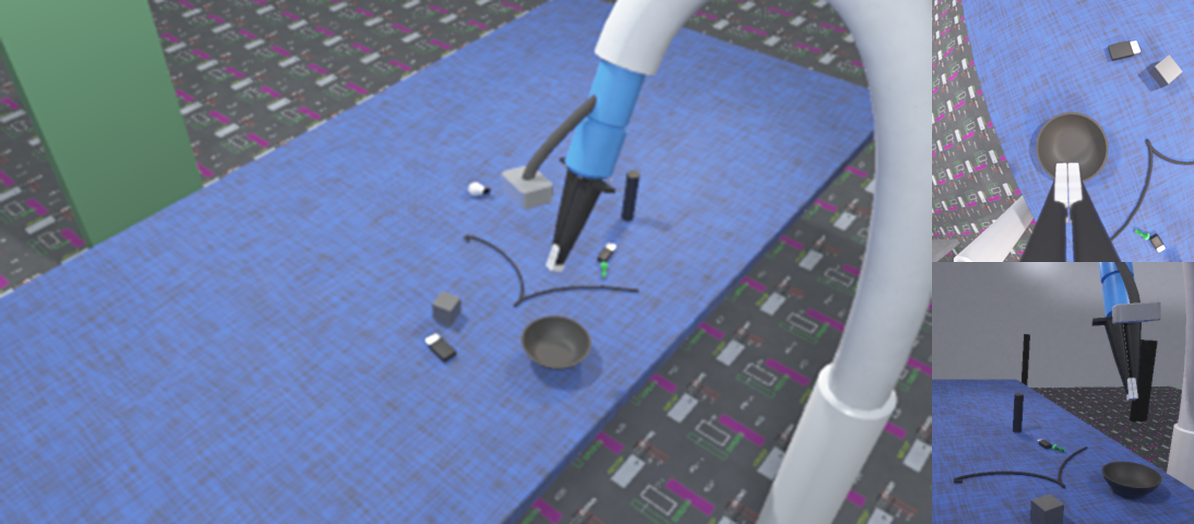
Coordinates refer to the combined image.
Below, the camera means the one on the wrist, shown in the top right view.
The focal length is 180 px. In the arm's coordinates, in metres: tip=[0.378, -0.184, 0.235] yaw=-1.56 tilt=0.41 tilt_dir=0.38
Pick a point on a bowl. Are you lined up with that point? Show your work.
Bowl: at (1072, 144)
Going straight down, the gripper lands at: (1082, 144)
Gap right in the image ≈ -0.015 m
Gap up in the image ≈ 0.000 m
Image right, in the arm's axes = (cos(yaw), sin(yaw)) = (cos(-1.56), sin(-1.56)) = (0.011, -1.000)
Image up, in the arm's axes = (-sin(yaw), cos(yaw)) = (1.000, 0.011)
Move = gap right × image right + gap up × image up = -0.015 × (0.011, -1.000) + 0.000 × (1.000, 0.011) = (0.000, 0.015) m
Target = tip + move = (0.378, -0.184) + (0.000, 0.015) = (0.378, -0.169) m
Distance to move = √(0.000² + 0.015²) = 0.015 m
Lined up (within 0.02 m)? 0.015 < 0.02, so yes
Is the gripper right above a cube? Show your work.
Cube: at (1165, 71)
Going straight down, the gripper lands at: (1082, 144)
Gap right in the image ≈ 0.111 m
Gap up in the image ≈ 0.092 m
Image right, in the arm's axes = (cos(yaw), sin(yaw)) = (cos(-1.56), sin(-1.56)) = (0.011, -1.000)
Image up, in the arm's axes = (-sin(yaw), cos(yaw)) = (1.000, 0.011)
Move = gap right × image right + gap up × image up = 0.111 × (0.011, -1.000) + 0.092 × (1.000, 0.011) = (0.093, -0.110) m
Target = tip + move = (0.378, -0.184) + (0.093, -0.110) = (0.471, -0.294) m
Distance to move = √(0.093² + (-0.110)²) = 0.144 m
Lined up (within 0.02 m)? 0.144 ≥ 0.02, so no
